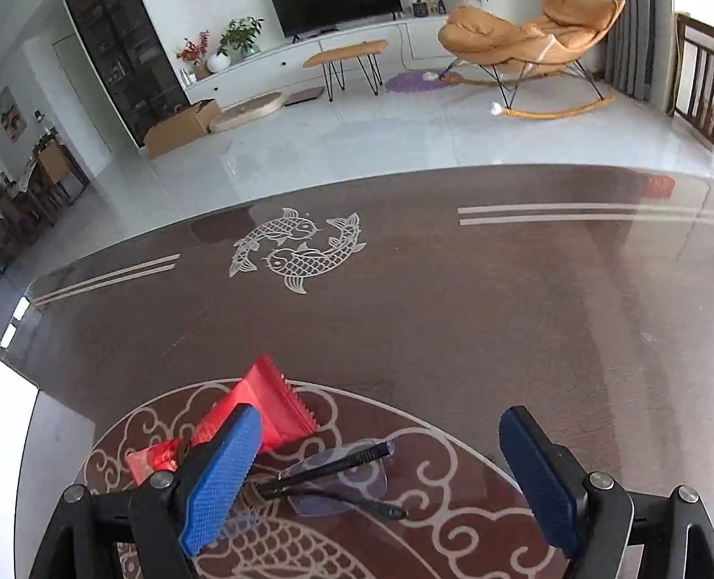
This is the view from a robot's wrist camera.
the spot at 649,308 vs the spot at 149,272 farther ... the spot at 149,272
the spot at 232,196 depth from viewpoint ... 1608 mm
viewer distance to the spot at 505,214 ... 231 mm
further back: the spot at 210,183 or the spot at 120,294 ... the spot at 210,183
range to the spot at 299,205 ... 301 mm
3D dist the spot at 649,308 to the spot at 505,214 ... 123 mm
